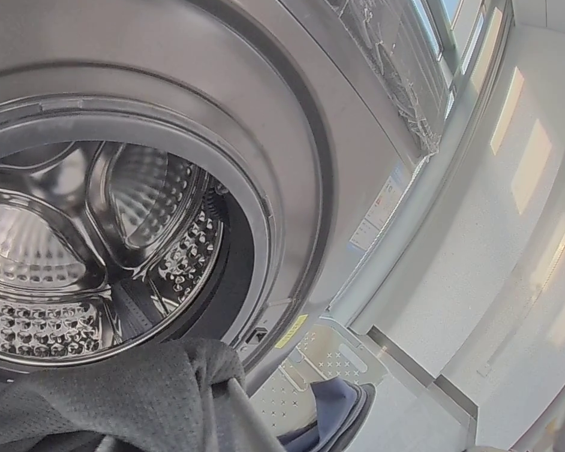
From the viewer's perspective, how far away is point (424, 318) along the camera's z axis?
2.19 meters

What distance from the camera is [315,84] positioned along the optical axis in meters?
0.21

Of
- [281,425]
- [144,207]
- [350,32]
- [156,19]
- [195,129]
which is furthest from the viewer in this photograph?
[281,425]

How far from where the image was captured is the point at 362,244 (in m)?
0.39

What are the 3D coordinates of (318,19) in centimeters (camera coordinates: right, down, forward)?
(3.1, -13.3, 18.4)

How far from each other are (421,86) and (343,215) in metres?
0.15

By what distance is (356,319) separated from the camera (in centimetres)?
229.8

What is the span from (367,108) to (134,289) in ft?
1.48

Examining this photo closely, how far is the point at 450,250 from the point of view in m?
2.16

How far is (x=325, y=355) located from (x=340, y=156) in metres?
0.88

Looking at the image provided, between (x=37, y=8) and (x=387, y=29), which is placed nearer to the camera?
(x=37, y=8)

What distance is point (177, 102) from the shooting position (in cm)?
16.2

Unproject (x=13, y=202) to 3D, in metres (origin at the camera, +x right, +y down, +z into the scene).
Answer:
(-0.383, -0.026, 0.337)

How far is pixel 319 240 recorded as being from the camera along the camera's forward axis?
0.33 m

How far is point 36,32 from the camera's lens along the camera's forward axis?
0.09m

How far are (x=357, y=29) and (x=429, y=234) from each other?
226.0 centimetres

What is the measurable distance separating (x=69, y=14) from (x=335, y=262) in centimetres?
33.8

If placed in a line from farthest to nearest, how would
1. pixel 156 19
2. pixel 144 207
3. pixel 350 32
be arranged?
pixel 144 207
pixel 350 32
pixel 156 19

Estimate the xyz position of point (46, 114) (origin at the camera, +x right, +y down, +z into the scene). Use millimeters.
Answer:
(-109, -53, 112)

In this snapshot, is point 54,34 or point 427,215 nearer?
point 54,34

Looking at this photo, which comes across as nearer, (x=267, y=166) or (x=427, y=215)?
(x=267, y=166)

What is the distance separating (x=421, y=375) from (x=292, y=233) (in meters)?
2.37

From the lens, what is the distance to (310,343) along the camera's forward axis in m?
1.00
